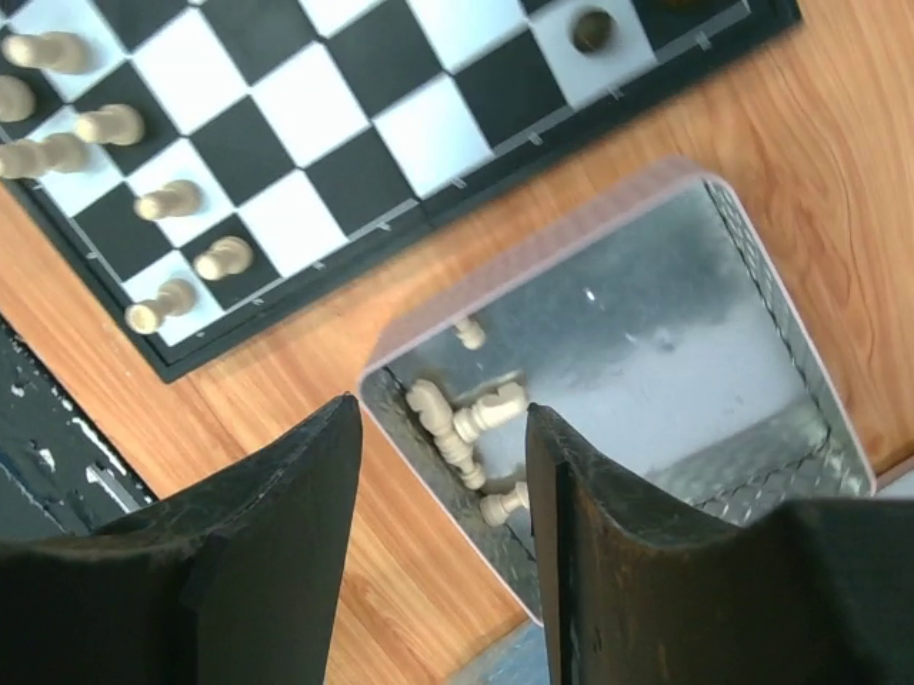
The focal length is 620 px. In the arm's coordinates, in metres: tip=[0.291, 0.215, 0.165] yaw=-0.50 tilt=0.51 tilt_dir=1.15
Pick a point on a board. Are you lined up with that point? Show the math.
Board: at (352, 114)
Spot straight below the gripper: (468, 264)
Error right in the picture ~ -0.045 m
Error up in the picture ~ 0.066 m
Picture right, in the arm's axes = (cos(yaw), sin(yaw)) = (cos(-0.50), sin(-0.50)) = (0.878, -0.479)
Picture up, in the arm's axes = (-sin(yaw), cos(yaw)) = (0.479, 0.878)
Move = error right * picture right + error up * picture up = -0.045 * (0.878, -0.479) + 0.066 * (0.479, 0.878) = (-0.008, 0.080) m
Goal = tip + move = (0.291, 0.215) + (-0.008, 0.080) = (0.283, 0.295) m
Length of the move = sqrt((-0.008)**2 + 0.080**2) = 0.080 m
Lined up (within 0.02 m)? 0.080 >= 0.02, so no
